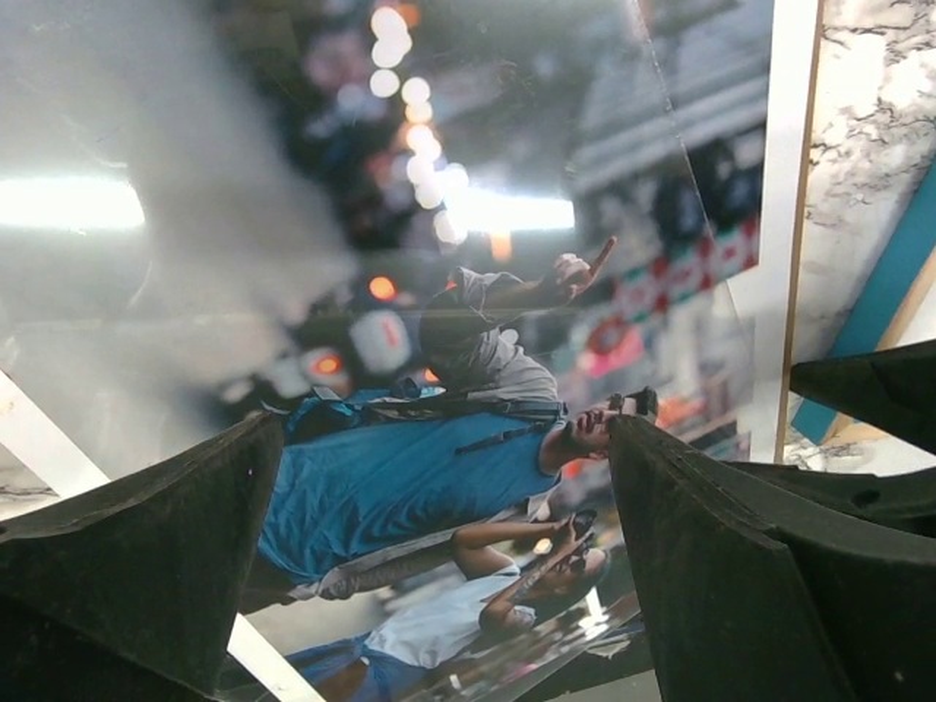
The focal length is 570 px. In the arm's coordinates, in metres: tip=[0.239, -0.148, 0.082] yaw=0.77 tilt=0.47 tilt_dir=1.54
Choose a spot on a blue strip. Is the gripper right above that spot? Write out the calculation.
Blue strip: at (911, 244)
Going straight down, the gripper lands at: (389, 320)
Offset right in the picture ≈ 0.246 m
Offset up in the picture ≈ 0.001 m
Picture right, in the arm's axes = (cos(yaw), sin(yaw)) = (cos(0.77), sin(0.77)) = (0.718, 0.696)
Picture up, in the arm's axes = (-sin(yaw), cos(yaw)) = (-0.696, 0.718)
Move = offset right · picture right + offset up · picture up = 0.246 · (0.718, 0.696) + 0.001 · (-0.696, 0.718) = (0.176, 0.172) m
Target = tip + move = (0.239, -0.148) + (0.176, 0.172) = (0.415, 0.024) m
Length of the move = √(0.176² + 0.172²) = 0.246 m
Lined up (within 0.02 m)? 0.246 ≥ 0.02, so no
